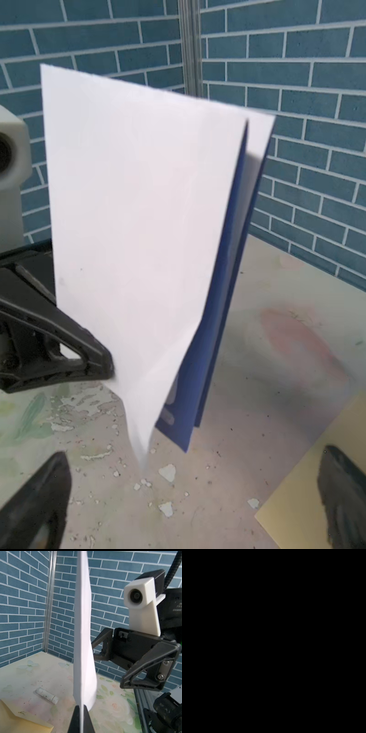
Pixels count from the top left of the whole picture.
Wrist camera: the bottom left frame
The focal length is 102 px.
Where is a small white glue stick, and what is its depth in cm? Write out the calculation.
Pixel: (47, 695)
Edge pixels: (36, 689), (57, 701)
Span in the image = √((57 - 36)² + (701 - 689)²) = 24 px
Physical span ≈ 10.6 cm
Distance from the camera = focal length × physical span / span in the image = 102 × 10.6 / 24 = 45.1 cm
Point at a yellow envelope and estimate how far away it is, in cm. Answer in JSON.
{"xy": [9, 719], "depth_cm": 33.0}
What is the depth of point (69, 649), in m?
0.808
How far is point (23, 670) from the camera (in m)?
0.560
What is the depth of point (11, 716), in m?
0.340
